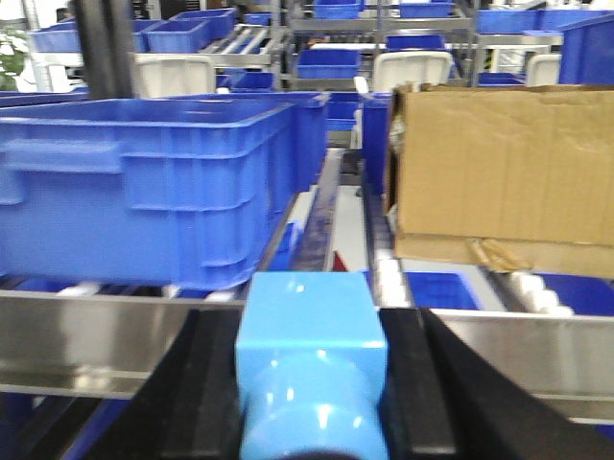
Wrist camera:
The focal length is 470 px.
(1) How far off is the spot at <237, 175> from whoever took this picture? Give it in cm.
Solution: 45cm
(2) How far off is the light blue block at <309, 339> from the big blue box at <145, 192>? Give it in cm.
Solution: 39cm
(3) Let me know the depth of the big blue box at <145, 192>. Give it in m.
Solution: 0.45m
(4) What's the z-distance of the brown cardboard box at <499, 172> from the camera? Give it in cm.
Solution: 49cm
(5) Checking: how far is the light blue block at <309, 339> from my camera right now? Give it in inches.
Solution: 4in
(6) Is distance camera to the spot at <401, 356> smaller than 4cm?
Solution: no
